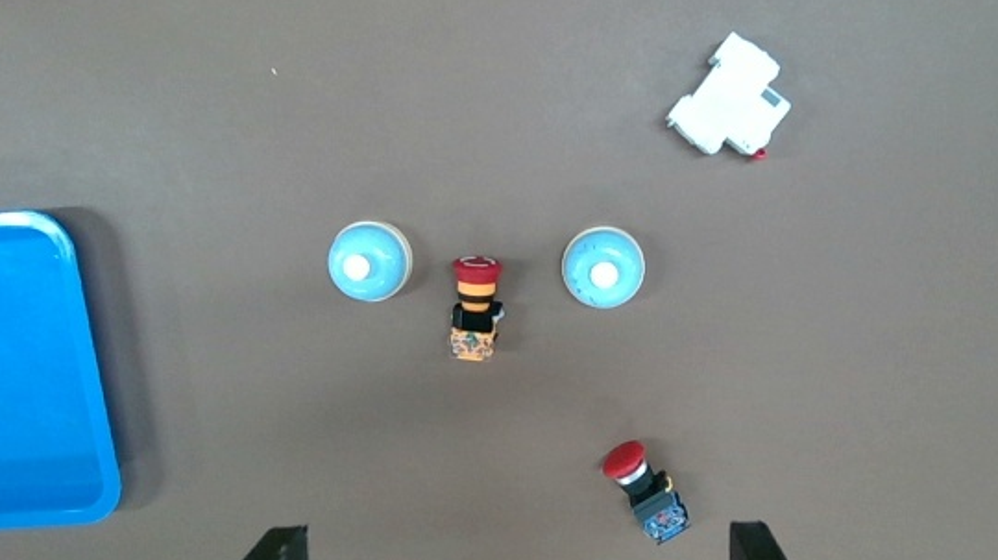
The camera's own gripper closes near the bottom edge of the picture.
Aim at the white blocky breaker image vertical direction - Up
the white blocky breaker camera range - 50.7 cm
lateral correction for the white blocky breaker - Right
